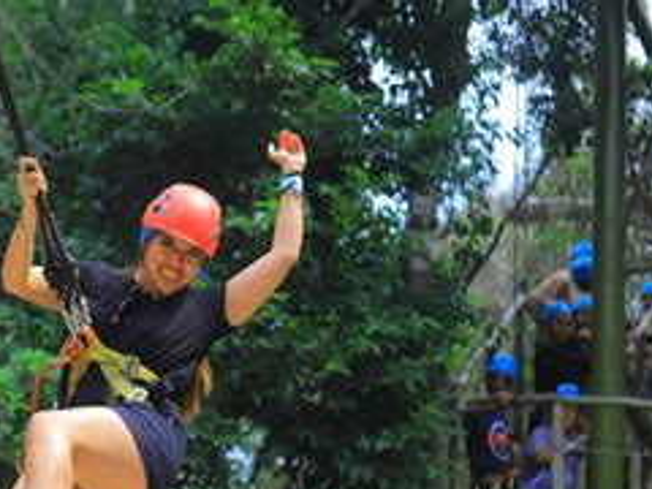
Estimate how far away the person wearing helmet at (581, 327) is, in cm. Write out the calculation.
Opposite edges: (582, 293), (585, 353)
True size: about 26.0 cm
Apparent size = sqrt((585 - 582)^2 + (353 - 293)^2) = 60 px
Focal length: about 2570 px
Distance from the camera = focal length * true size / apparent size = 2570 * 26.0 / 60 = 1113.7 cm
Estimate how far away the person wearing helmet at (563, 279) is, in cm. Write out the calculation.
Opposite edges: (592, 242), (530, 310)
True size: about 40.5 cm
Apparent size = sqrt((592 - 530)^2 + (310 - 242)^2) = 92 px
Distance from the camera = focal length * true size / apparent size = 2570 * 40.5 / 92 = 1131.4 cm
